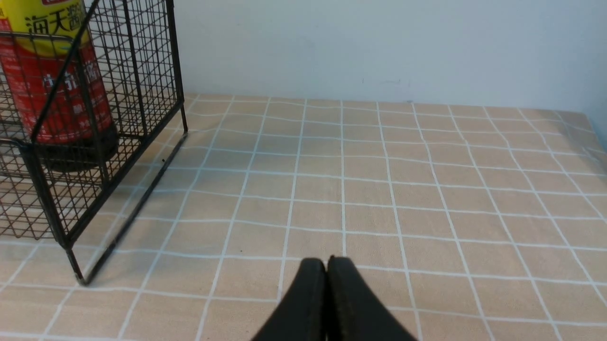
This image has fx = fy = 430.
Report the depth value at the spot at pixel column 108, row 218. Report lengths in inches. 15.3 in
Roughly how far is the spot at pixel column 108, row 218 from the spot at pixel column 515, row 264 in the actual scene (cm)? 35.9 cm
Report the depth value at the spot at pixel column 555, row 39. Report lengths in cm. 56.3 cm
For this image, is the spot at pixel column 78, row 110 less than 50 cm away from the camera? yes
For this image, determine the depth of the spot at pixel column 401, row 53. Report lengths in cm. 57.8 cm
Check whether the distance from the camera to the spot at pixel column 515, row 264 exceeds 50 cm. no
